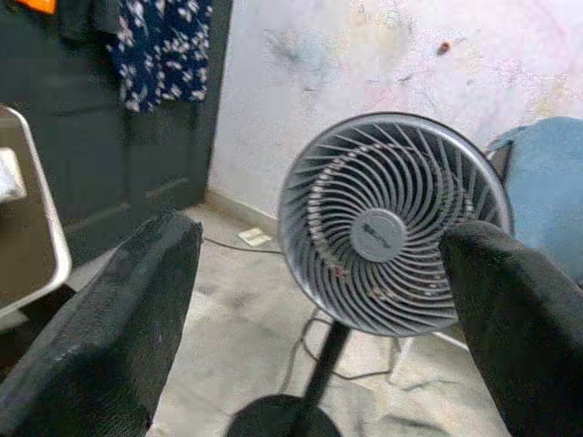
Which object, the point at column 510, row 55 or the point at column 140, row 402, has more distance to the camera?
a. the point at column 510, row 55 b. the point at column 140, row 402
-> a.
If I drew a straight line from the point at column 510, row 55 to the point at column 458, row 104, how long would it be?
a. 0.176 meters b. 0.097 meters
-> a.
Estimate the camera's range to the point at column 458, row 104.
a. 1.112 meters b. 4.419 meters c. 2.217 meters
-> a.
